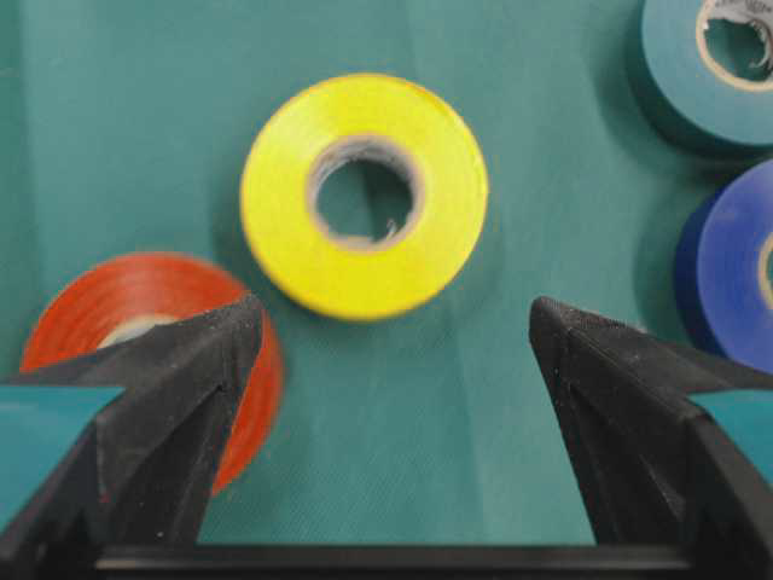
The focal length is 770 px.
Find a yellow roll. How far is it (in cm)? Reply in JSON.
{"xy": [377, 117], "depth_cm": 23.5}
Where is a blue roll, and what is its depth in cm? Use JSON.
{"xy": [722, 289], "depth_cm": 23.1}
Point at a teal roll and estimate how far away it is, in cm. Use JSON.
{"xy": [709, 111], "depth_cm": 23.8}
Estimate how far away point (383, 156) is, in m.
0.246
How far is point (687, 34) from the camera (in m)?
0.243
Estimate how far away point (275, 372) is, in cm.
22.7
